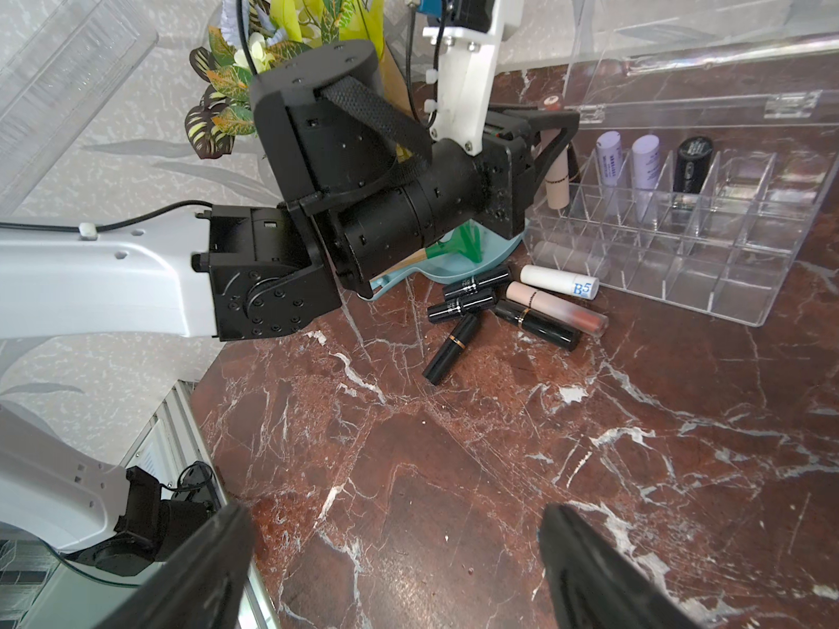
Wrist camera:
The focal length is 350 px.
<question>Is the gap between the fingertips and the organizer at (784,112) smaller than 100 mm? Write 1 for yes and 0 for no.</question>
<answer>0</answer>
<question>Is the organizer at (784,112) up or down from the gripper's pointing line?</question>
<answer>up</answer>
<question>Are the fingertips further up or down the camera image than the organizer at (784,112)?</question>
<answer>down</answer>
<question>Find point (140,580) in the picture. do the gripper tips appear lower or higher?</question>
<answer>higher</answer>
